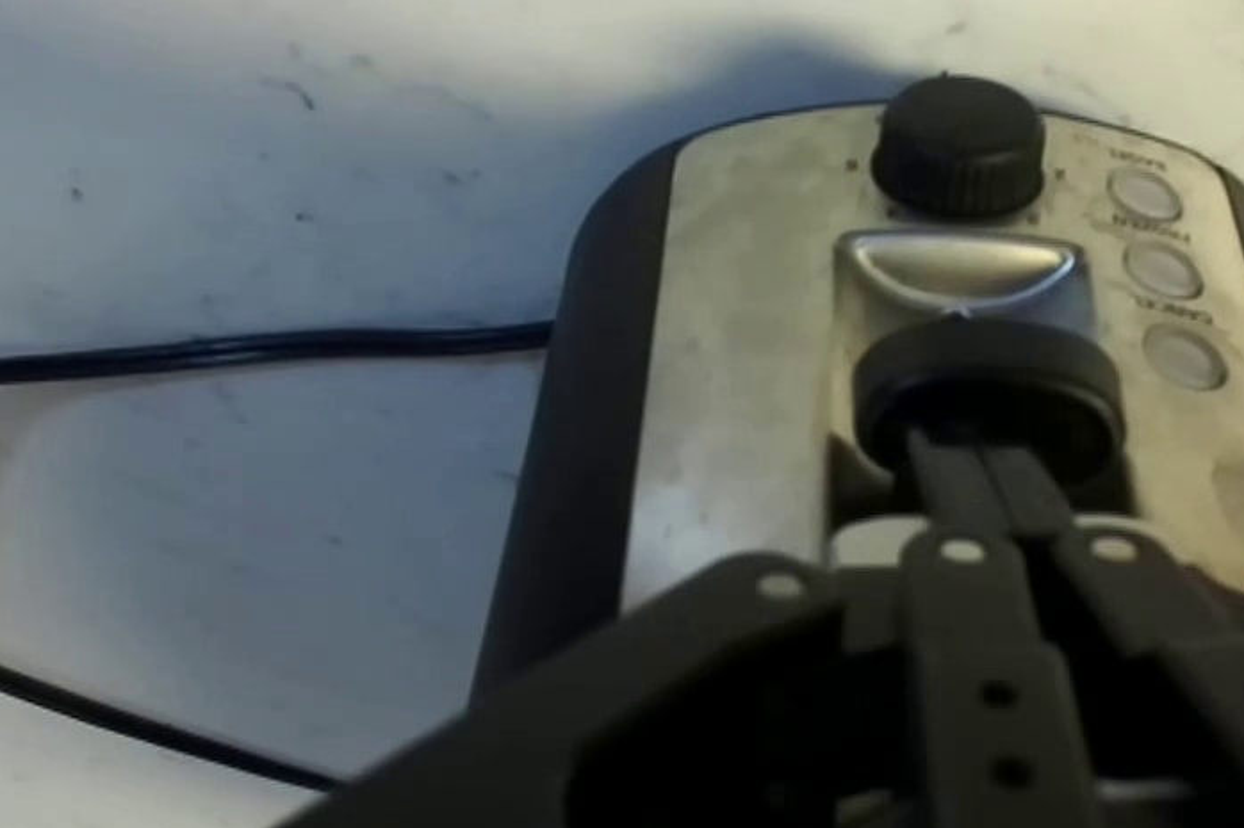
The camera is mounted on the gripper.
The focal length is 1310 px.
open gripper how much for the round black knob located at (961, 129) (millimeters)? Around 27 millimeters.
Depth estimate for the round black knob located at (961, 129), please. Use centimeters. Around 21.3 centimeters.
